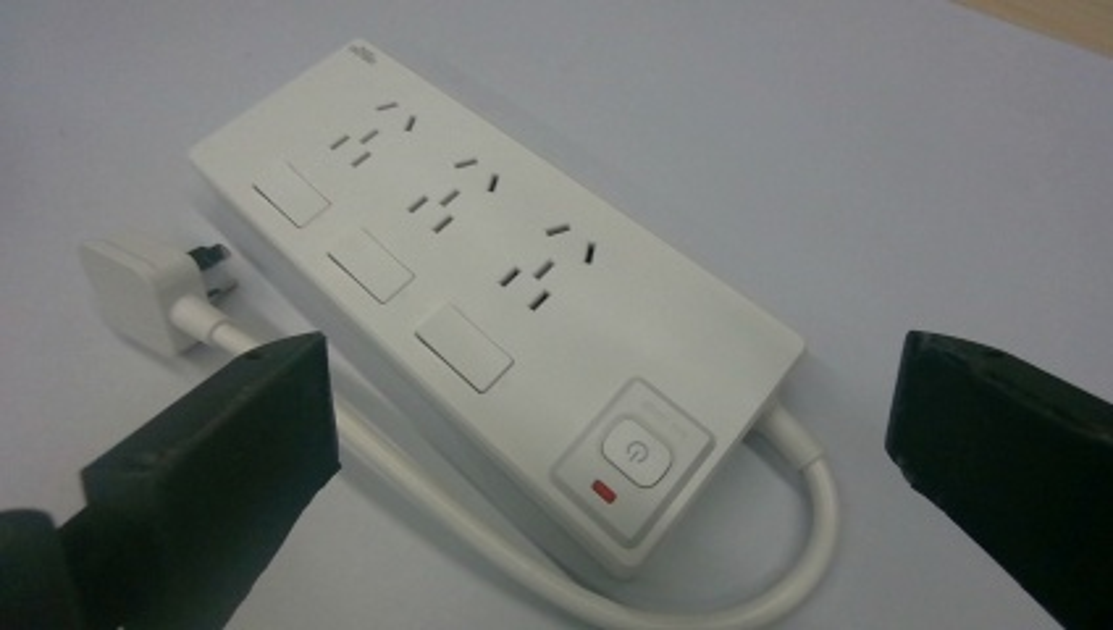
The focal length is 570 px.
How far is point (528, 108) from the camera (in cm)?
24.8
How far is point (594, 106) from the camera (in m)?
0.25
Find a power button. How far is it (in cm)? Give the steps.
Position in the image: (636, 452)
Edges: (611, 427), (659, 476)
Span in pixels = sqrt((659 - 611)^2 + (476 - 427)^2) = 69 px
True span ≈ 1.8 cm
Distance from the camera = focal length * true span / span in pixels = 570 * 1.8 / 69 = 14.9 cm
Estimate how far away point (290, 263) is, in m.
0.19
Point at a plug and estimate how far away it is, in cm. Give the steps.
Position in the image: (153, 292)
Edges: (157, 242), (157, 353)
Span in pixels = 353 - 242 = 111 px
True span ≈ 3.7 cm
Distance from the camera = focal length * true span / span in pixels = 570 * 3.7 / 111 = 19.0 cm
